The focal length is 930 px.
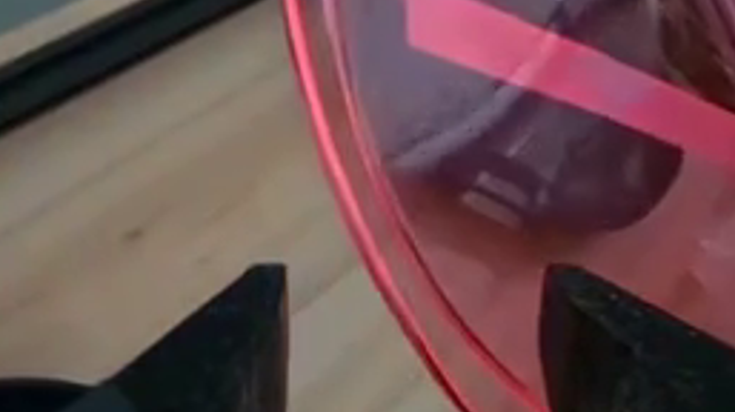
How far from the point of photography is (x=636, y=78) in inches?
6.48

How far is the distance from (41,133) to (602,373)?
0.337 metres

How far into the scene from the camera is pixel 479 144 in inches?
5.32

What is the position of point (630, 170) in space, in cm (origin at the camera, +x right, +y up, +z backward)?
(4.4, 0.6, -15.9)

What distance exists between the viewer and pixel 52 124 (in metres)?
0.385

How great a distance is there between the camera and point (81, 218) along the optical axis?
1.226 ft

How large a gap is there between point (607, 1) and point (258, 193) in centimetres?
26.8

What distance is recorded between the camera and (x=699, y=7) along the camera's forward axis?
7.07 inches

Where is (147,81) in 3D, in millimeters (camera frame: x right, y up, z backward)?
(-100, 57, -415)

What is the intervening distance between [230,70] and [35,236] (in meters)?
0.125

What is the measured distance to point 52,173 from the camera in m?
0.376

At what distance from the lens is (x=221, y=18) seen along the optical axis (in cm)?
44.8

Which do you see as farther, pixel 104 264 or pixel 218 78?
pixel 218 78

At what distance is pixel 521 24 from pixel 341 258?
0.914 feet

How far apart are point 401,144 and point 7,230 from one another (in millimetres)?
275

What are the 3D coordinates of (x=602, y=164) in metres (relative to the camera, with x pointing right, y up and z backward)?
(0.038, 0.007, -0.154)

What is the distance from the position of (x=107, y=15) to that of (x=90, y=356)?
14.9 centimetres

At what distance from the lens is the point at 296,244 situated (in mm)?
411

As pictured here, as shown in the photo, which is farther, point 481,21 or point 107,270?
point 107,270

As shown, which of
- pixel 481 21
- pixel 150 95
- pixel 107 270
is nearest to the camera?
pixel 481 21

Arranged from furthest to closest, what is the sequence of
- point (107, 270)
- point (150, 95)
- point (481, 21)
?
point (150, 95), point (107, 270), point (481, 21)

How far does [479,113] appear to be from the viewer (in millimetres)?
136
